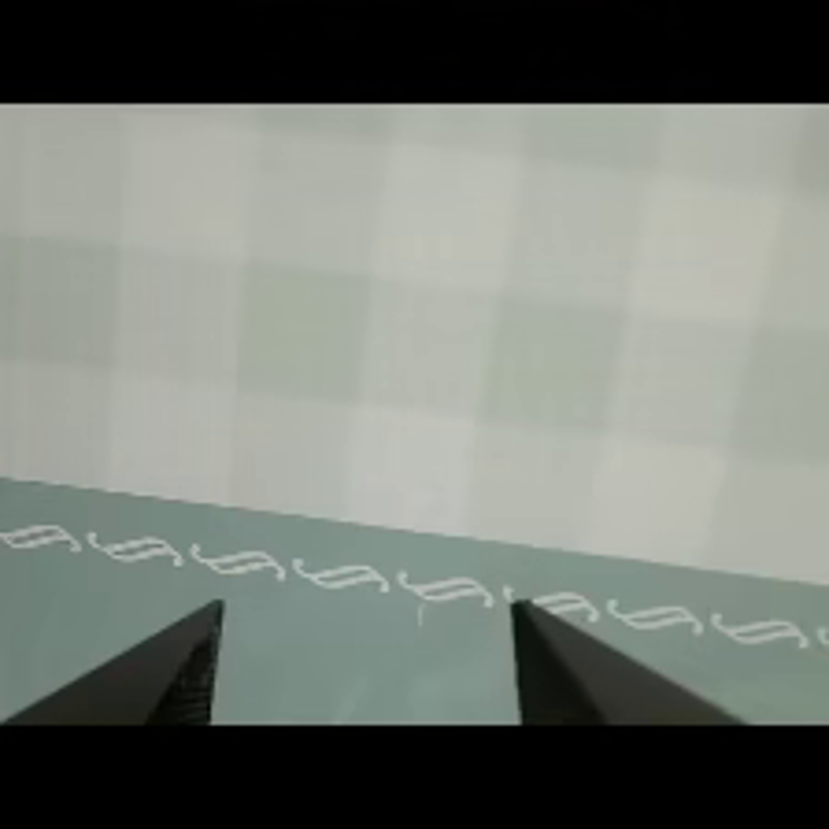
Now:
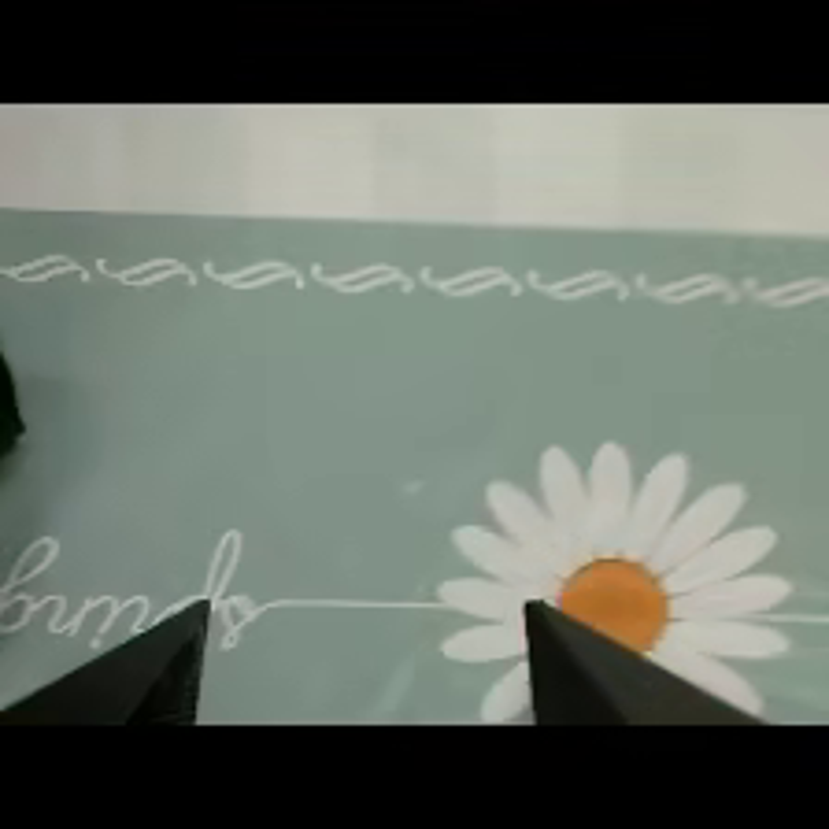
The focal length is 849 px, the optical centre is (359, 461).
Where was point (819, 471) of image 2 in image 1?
out of view
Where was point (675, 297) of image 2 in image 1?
[735, 637]
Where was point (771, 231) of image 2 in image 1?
out of view
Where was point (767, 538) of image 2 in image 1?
out of view
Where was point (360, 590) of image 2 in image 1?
out of view
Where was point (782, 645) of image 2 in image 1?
out of view
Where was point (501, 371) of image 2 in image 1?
hidden
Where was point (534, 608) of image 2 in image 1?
on the gripper
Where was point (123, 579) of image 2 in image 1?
out of view
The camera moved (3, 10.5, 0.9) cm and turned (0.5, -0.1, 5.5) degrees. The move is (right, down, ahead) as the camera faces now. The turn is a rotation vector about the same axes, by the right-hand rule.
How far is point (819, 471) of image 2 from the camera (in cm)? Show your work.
Same point in image 1: out of view, so can't triangulate
Depth ≈ 28.9 cm
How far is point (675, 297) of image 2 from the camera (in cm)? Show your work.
Same point in image 1: (735, 637)
Lens distortion: small
With the camera's turn undone = (735, 637) rotated by (-0.5, 0.1, -5.5) degrees = (753, 608)
Shift in y = 608 − 297 = 311 px
Pixels from centre = 608 − 461 = 147 px
Depth = (focal length × move down − pixels from centre × move ahead) / shift = (849 × 10.5 − 147 × 0.9) / 311 = (8914.5 − 132.3) / 311 = 8782.2 / 311 = 28.2 cm
